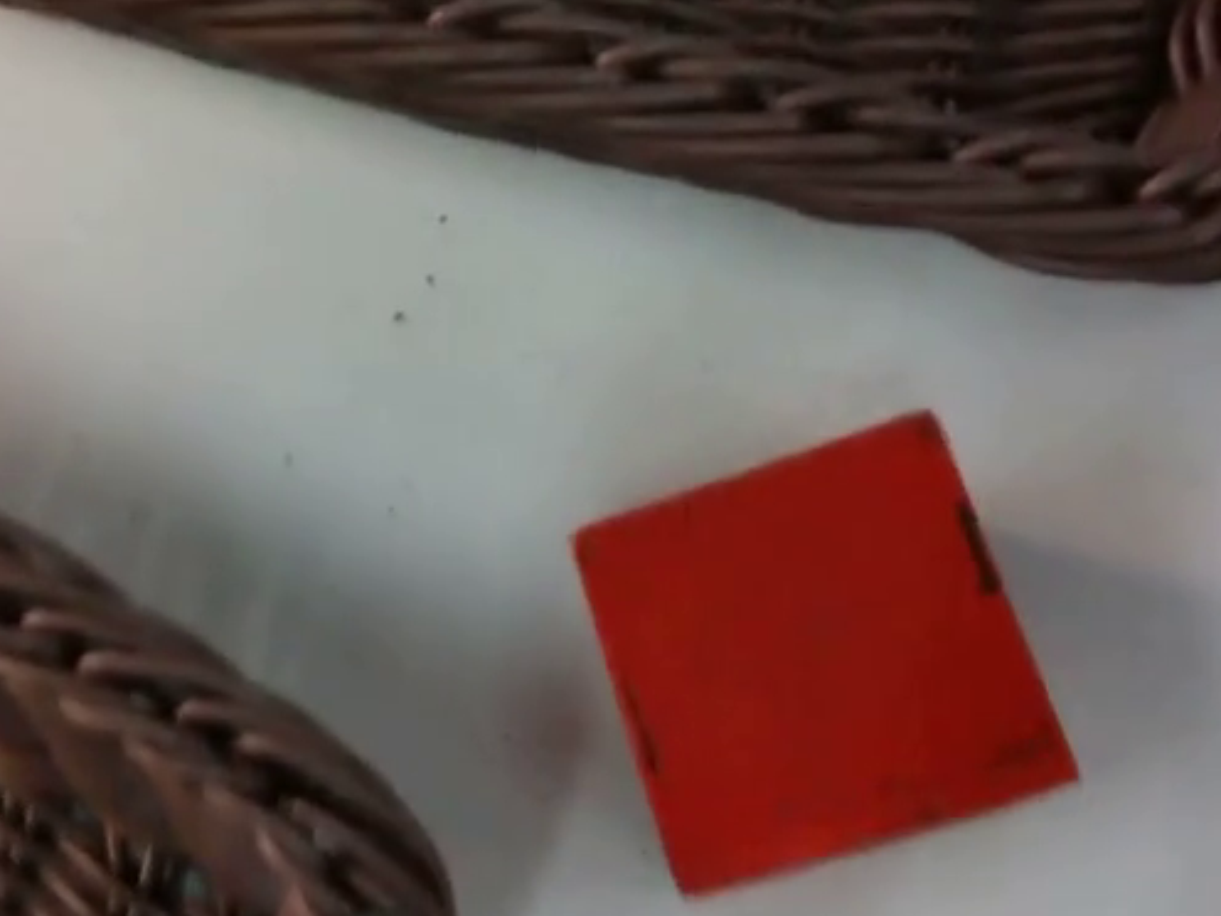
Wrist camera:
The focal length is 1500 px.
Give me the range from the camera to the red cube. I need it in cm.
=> ~18.5 cm
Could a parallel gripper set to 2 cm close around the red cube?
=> No
